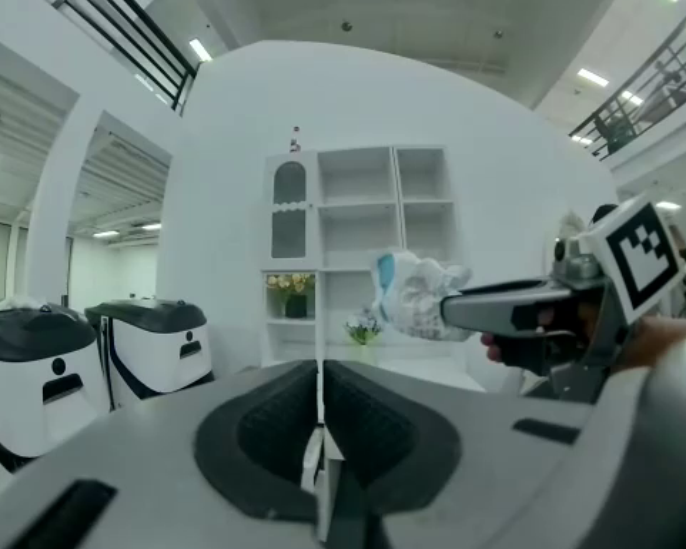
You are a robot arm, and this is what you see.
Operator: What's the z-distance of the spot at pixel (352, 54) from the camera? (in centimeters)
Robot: I'd say 134.2 cm.
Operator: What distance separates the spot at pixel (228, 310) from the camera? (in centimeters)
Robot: Depth: 134.5 cm.
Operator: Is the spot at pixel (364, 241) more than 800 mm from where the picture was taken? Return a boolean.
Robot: true
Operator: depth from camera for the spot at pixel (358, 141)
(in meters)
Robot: 1.289 m from the camera.
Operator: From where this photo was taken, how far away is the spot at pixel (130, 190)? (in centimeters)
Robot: Roughly 221.3 cm.
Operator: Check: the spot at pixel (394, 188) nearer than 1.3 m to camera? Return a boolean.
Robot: true
